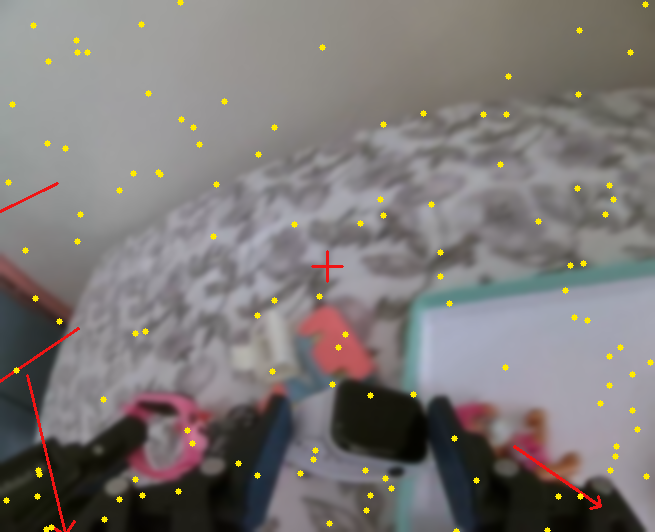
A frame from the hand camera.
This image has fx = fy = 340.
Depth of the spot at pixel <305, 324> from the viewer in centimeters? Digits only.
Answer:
25.5
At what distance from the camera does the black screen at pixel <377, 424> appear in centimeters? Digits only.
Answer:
9.9
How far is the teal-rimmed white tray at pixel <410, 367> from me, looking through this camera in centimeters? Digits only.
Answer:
18.4
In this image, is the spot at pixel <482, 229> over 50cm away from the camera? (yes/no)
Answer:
no
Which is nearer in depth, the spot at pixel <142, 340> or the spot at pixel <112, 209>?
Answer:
spot at pixel <142, 340>
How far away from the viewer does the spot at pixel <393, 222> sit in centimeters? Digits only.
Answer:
29.4
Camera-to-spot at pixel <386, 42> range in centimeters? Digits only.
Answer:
35.9
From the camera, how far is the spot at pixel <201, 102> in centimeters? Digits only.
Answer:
46.8
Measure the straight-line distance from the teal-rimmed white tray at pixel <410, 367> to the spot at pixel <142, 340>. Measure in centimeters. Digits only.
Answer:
38.5
